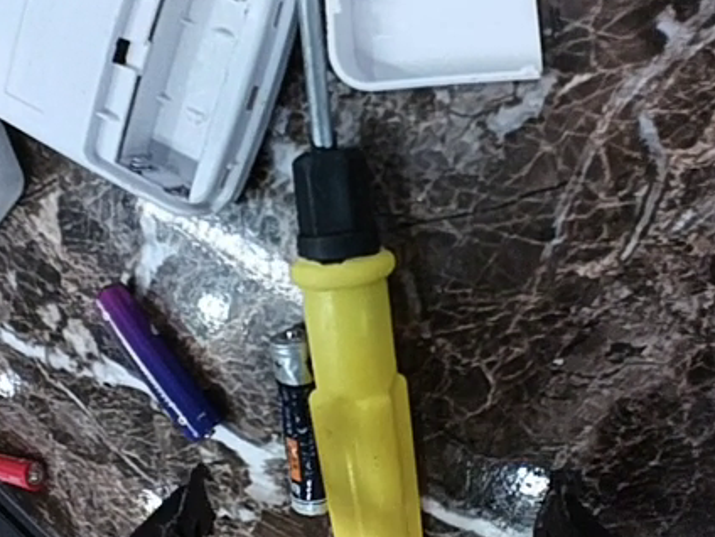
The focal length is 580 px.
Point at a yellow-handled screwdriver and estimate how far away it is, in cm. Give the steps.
Location: (361, 419)
Opposite edges: (297, 260), (386, 250)
Size in the image = sqrt((386 - 297)^2 + (260 - 250)^2) = 90 px
Actual size ≈ 1.6 cm
Distance = focal length * actual size / size in the image = 580 * 1.6 / 90 = 10.3 cm
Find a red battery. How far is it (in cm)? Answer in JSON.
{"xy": [24, 473], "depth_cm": 15.7}
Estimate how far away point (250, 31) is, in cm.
9.9
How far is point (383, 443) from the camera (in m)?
0.10
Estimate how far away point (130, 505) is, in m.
0.15
